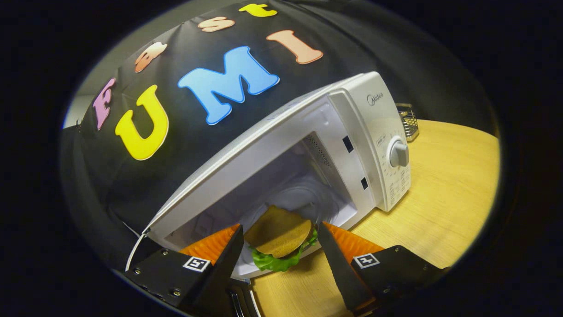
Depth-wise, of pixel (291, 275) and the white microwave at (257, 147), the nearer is the white microwave at (257, 147).
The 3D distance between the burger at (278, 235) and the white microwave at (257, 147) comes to 0.166 meters.
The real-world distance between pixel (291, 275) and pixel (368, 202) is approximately 0.209 meters.
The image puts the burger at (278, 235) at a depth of 0.206 meters.
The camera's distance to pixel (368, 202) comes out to 0.215 meters.
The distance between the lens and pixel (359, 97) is 0.125 meters.
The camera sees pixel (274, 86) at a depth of 0.537 meters.
